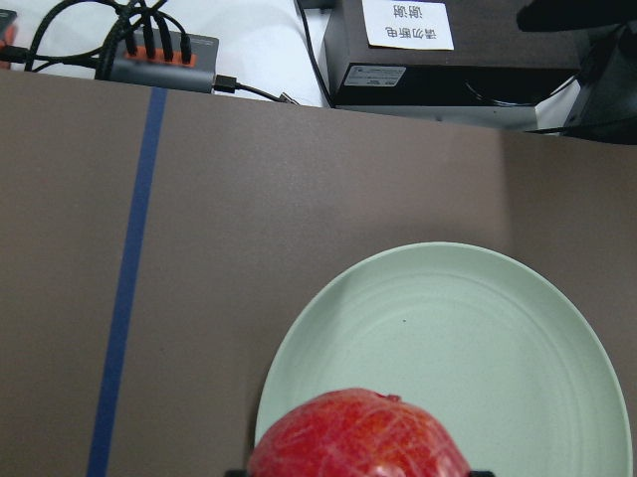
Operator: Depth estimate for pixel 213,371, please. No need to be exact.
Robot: 27 cm.
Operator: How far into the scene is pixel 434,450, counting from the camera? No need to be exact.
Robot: 18 cm.
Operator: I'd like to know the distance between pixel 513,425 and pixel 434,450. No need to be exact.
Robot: 15 cm.
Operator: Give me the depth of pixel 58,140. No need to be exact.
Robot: 29 cm.
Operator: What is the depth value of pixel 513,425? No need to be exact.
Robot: 30 cm.
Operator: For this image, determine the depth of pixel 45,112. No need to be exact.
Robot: 29 cm.
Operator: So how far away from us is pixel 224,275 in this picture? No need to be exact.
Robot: 29 cm.
